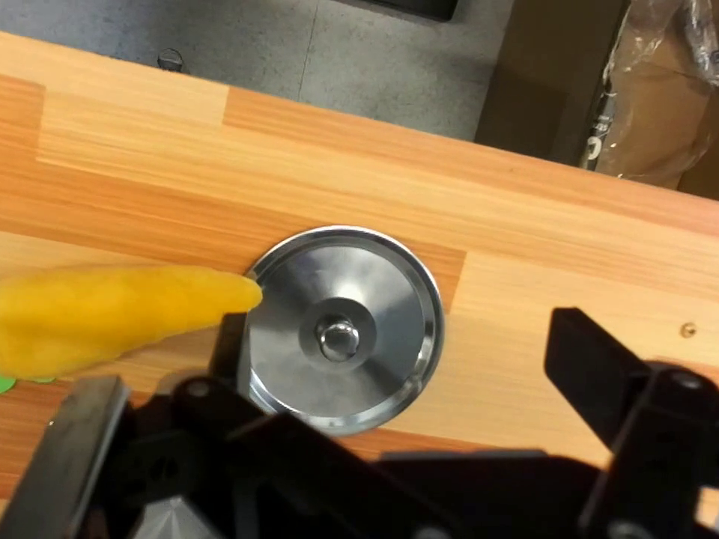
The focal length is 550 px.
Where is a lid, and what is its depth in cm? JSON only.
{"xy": [345, 375], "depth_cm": 25.6}
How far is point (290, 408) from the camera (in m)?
0.255
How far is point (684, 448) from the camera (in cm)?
8.2
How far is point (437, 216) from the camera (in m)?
0.249
